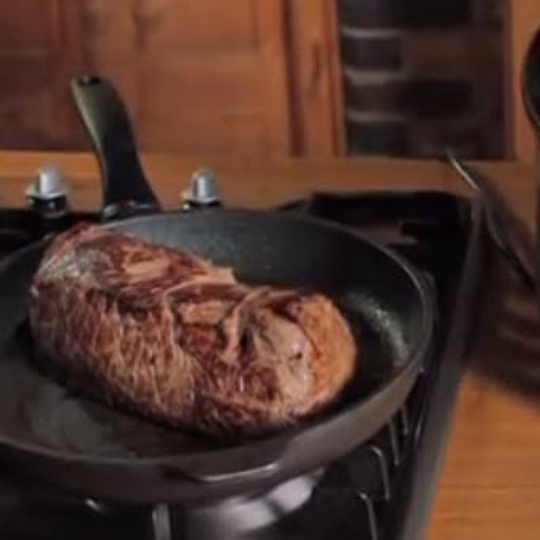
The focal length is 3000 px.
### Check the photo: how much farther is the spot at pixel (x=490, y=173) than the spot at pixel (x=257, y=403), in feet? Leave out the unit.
1.5

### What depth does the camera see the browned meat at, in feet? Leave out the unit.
6.3

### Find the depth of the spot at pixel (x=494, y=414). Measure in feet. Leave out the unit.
6.8

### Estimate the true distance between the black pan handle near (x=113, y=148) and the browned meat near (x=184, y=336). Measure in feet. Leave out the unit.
0.9

